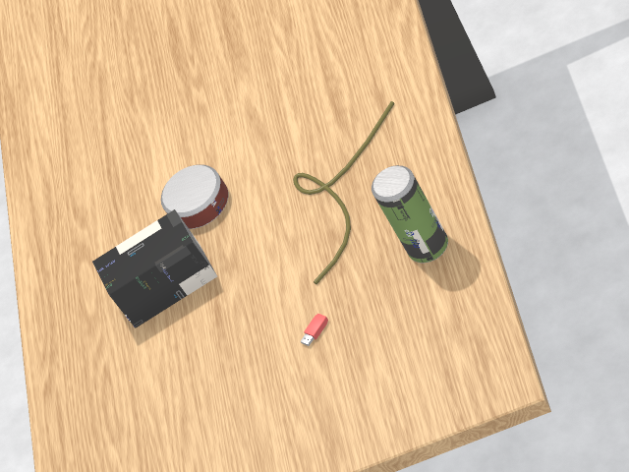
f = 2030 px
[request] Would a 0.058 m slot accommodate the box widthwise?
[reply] No
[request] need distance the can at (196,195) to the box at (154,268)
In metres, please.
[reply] 0.15 m
